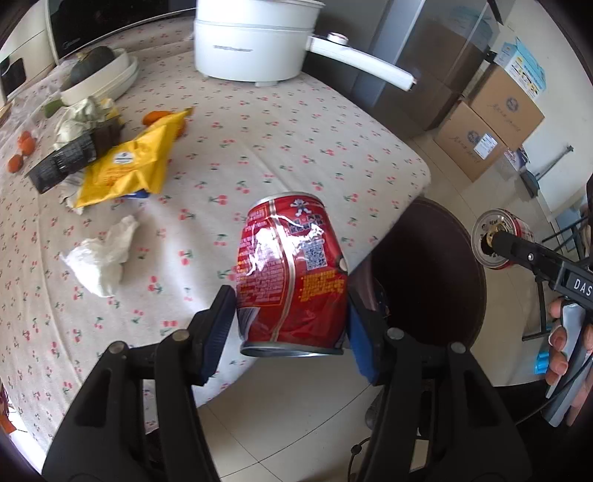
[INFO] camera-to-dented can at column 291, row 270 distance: 9.6 cm
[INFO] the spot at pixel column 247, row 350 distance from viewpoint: 9.9 cm
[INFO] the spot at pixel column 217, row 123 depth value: 27.2 cm
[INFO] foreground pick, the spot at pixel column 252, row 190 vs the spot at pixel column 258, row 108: the spot at pixel column 252, row 190
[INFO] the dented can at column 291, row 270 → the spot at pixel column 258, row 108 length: 29.5 cm
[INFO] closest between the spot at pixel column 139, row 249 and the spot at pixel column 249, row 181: the spot at pixel column 139, row 249
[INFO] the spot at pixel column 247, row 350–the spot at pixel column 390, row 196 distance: 24.0 cm
